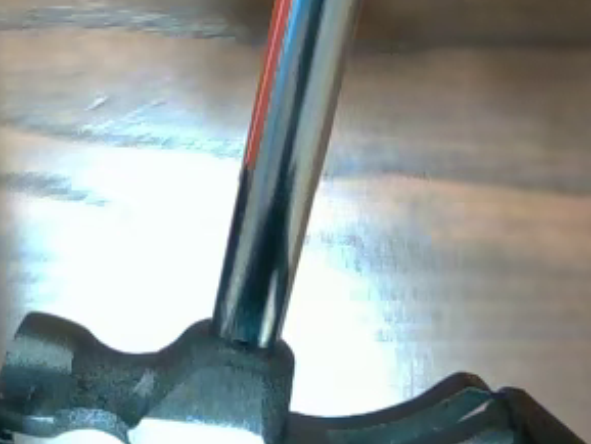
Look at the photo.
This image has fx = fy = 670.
Does point (285, 219) or point (76, 191) sit farther from the camera?
[1] point (285, 219) [2] point (76, 191)

2

Is point (27, 103) located more distant from the camera compared to point (283, 438)?
[1] Yes [2] No

1

point (170, 295) or point (127, 371) nearer to camera
[1] point (170, 295) [2] point (127, 371)

2

How far is point (5, 64) from where the picture was taken?
[1] 3.7 centimeters [2] 26.7 centimeters [3] 13.8 centimeters [4] 7.2 centimeters

3

